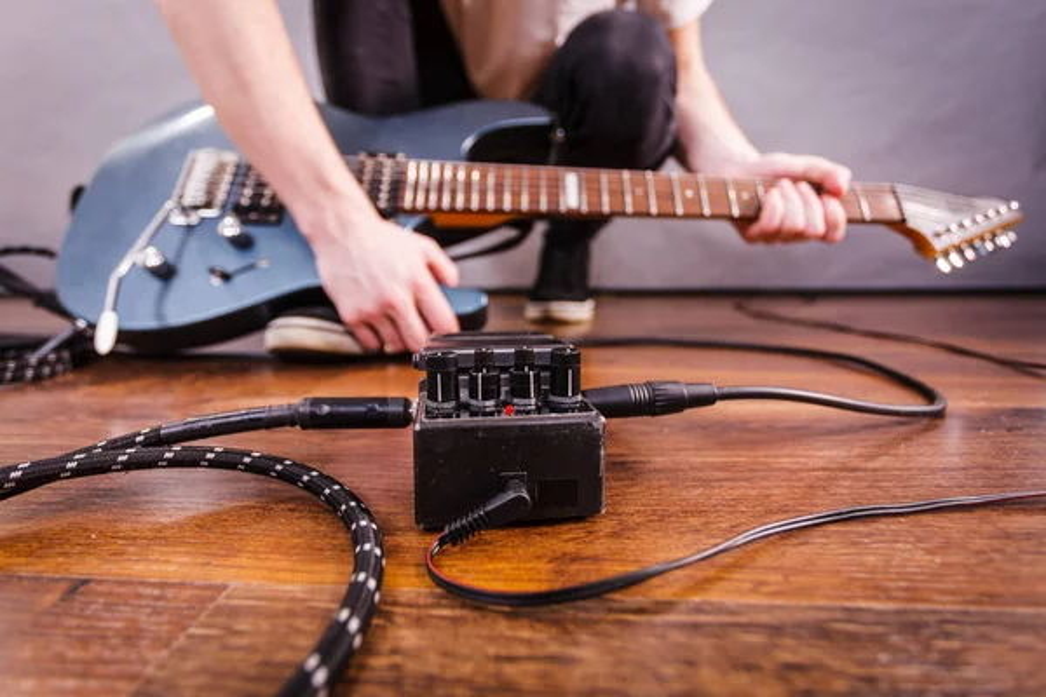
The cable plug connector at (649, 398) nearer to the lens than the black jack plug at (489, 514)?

No

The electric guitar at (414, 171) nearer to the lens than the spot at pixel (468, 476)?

No

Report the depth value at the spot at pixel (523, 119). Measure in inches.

I'd say 27.8in.

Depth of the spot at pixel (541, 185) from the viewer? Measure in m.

That's 0.651m.

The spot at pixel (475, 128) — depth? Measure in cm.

That's 69.5cm.

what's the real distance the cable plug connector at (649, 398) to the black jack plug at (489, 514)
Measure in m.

Somewhere around 0.109m.

